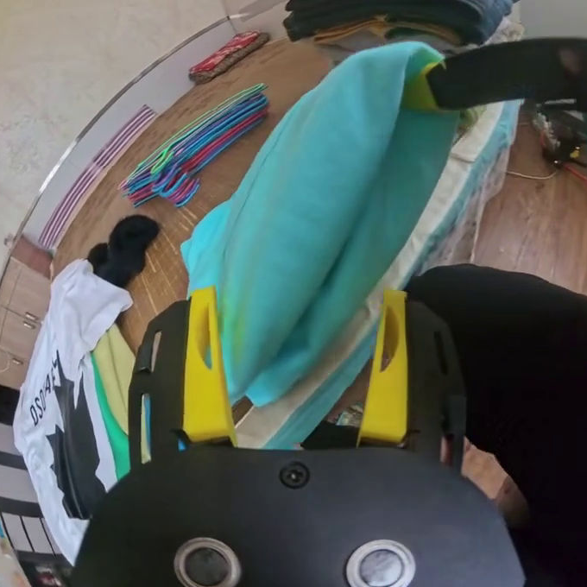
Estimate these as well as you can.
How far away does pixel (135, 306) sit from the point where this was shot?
About 0.383 metres.
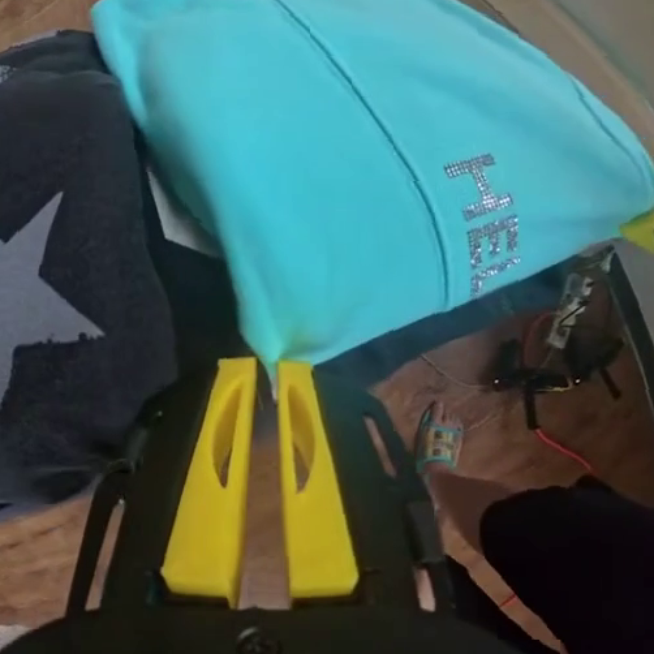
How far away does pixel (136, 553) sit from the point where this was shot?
About 0.056 metres.
